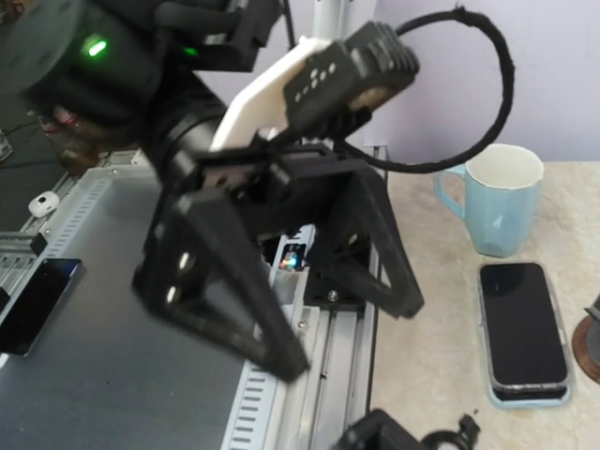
[request] How far away from the viewer does the white bracket at pixel (259, 104) sit? (Unit: cm)
[reply] 20.1
[request] How far away from the viewer does the point at (102, 186) sit? (Unit: cm)
[reply] 79.1
[request] How far away from the viewer does the point at (202, 320) sit? (Unit: cm)
[reply] 19.7
